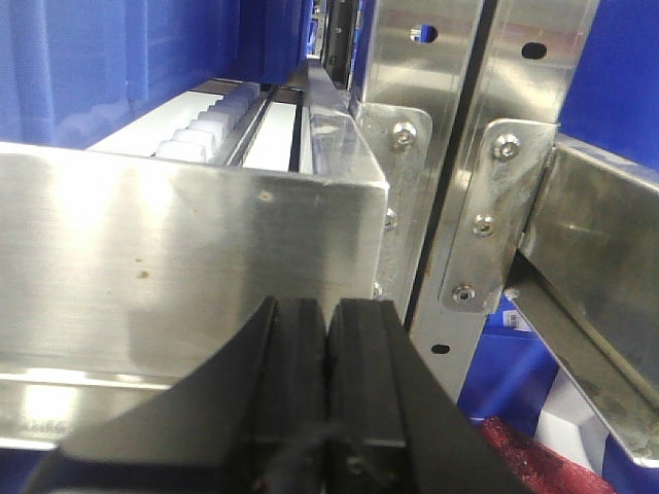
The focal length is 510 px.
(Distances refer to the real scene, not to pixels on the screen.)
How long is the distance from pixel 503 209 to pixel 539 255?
32 mm

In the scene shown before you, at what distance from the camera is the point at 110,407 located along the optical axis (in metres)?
0.178

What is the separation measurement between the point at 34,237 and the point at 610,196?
0.243m

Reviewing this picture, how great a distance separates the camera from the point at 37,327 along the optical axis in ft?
0.520

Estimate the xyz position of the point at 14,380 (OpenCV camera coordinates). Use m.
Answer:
(-0.108, 0.056, 0.183)

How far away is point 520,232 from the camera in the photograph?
27.9 cm

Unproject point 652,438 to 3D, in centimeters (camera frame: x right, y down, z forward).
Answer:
(11.6, 7.5, 17.7)

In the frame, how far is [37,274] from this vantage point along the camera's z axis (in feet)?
0.505

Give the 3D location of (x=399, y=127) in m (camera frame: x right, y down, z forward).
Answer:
(0.040, -0.048, 0.252)

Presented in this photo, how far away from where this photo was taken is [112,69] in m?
0.253

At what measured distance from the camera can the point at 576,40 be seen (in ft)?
0.846

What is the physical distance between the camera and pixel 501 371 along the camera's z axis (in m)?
0.891

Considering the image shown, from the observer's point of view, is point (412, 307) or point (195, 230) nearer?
point (195, 230)

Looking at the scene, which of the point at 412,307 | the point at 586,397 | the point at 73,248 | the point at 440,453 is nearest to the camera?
the point at 440,453

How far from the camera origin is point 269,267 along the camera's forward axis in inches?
4.89

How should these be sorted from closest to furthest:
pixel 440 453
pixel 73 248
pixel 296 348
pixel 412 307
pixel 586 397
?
pixel 440 453 → pixel 296 348 → pixel 73 248 → pixel 586 397 → pixel 412 307

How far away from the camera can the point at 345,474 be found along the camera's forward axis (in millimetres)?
69

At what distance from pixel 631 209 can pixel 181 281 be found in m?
0.208

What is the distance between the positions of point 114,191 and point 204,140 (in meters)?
0.177

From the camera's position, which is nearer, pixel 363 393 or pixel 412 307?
pixel 363 393

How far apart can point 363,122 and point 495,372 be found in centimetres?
75.2

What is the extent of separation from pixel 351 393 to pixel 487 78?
0.217 m
